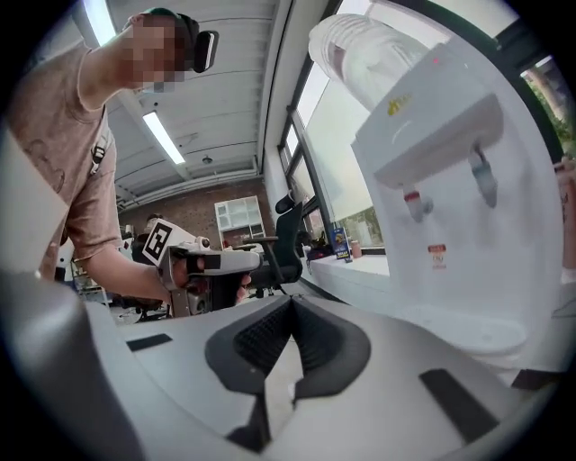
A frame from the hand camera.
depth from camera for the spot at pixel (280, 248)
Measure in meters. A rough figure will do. The camera is separated from the spot at pixel (280, 248) by 1.31 m.
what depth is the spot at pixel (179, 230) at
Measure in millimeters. The estimated depth of the spot at pixel (179, 230) from the camera is 171 mm.
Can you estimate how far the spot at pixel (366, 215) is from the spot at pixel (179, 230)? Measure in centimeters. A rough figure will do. distance from the spot at pixel (179, 230) to the spot at pixel (366, 215) is roughly 127 cm
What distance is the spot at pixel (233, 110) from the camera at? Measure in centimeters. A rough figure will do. Along the camera's viewing axis, the spot at pixel (233, 110) is 171 cm out.
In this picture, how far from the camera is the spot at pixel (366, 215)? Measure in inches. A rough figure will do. In this image, the depth of the spot at pixel (366, 215) is roughly 44 in.
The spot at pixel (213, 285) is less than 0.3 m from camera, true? Yes
